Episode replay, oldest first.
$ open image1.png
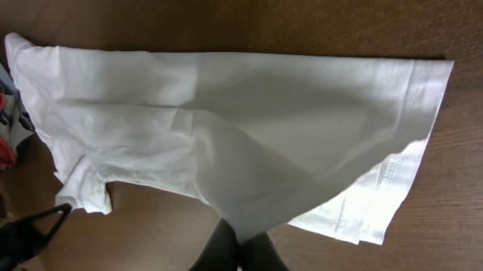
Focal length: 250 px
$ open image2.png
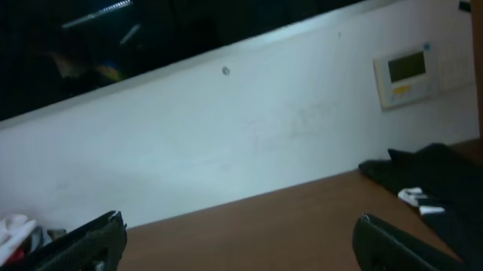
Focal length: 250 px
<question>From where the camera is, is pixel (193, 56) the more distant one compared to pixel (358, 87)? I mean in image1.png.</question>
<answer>Yep</answer>
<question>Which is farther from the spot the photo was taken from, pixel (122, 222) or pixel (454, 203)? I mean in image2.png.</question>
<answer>Pixel (454, 203)</answer>
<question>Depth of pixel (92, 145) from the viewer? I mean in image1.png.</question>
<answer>15.7 inches</answer>
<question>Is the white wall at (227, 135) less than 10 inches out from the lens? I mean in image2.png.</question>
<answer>Nope</answer>
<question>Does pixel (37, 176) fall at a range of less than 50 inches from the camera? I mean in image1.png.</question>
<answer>Yep</answer>
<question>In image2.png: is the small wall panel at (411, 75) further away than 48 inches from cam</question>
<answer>Nope</answer>
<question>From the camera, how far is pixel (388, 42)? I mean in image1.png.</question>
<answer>6.8 inches</answer>
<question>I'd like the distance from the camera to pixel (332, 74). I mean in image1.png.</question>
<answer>7.7 inches</answer>
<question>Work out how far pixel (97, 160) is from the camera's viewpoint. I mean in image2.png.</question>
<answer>25.1 inches</answer>
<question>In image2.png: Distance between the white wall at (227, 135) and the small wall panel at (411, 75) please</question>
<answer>17.4 inches</answer>
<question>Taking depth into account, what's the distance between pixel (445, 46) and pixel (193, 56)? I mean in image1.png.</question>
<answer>8.4 inches</answer>
